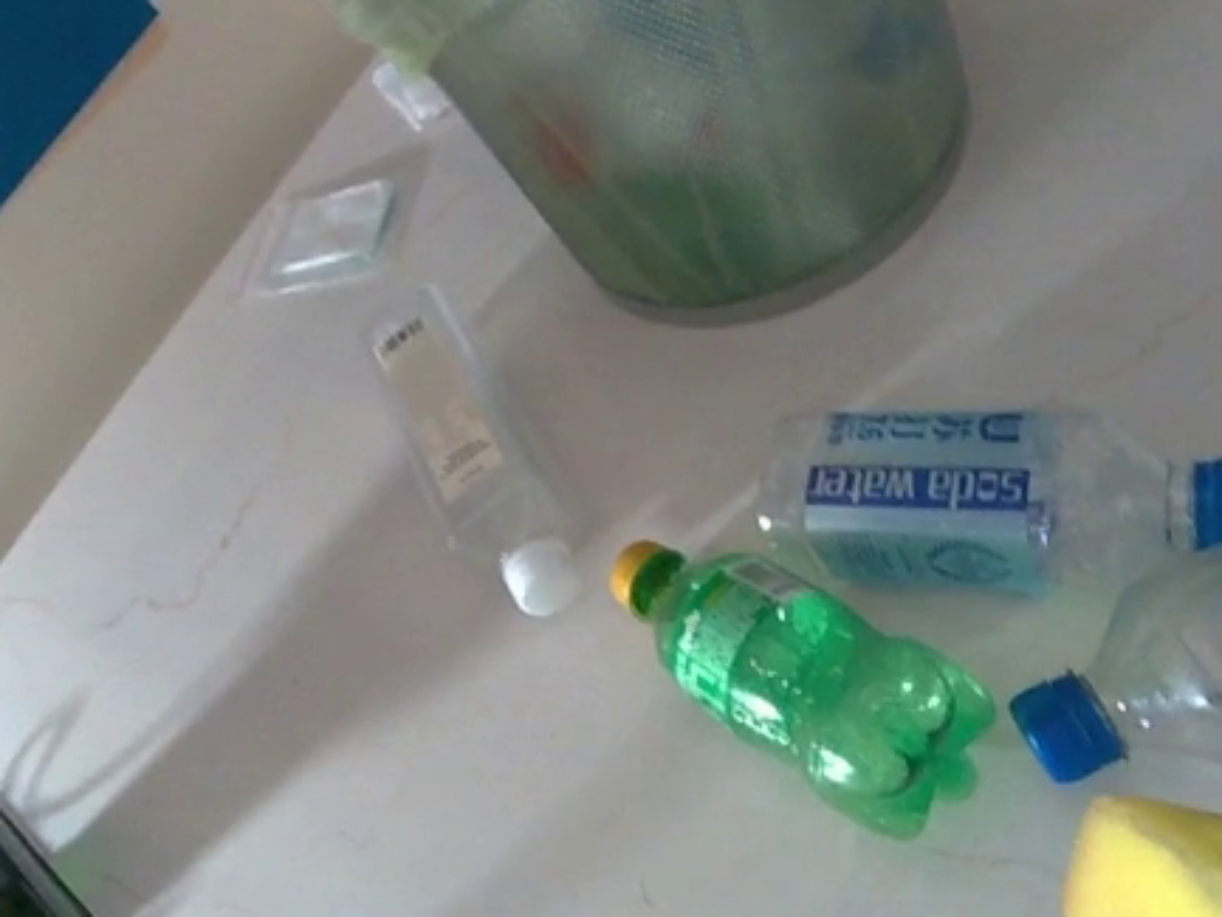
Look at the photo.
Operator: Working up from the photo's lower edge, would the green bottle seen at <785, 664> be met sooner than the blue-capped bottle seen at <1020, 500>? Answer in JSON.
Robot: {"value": "yes"}
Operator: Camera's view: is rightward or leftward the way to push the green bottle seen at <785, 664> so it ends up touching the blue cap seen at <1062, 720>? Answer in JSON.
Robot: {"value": "rightward"}
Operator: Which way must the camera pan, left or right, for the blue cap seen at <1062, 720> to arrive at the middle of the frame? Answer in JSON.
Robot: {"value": "right"}
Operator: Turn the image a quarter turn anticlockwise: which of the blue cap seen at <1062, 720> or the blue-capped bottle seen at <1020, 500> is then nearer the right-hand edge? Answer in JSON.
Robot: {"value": "the blue cap"}
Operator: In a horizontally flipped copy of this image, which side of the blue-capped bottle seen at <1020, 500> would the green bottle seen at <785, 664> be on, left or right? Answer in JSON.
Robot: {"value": "right"}
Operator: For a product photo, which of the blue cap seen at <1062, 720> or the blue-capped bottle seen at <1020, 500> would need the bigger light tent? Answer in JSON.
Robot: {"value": "the blue-capped bottle"}
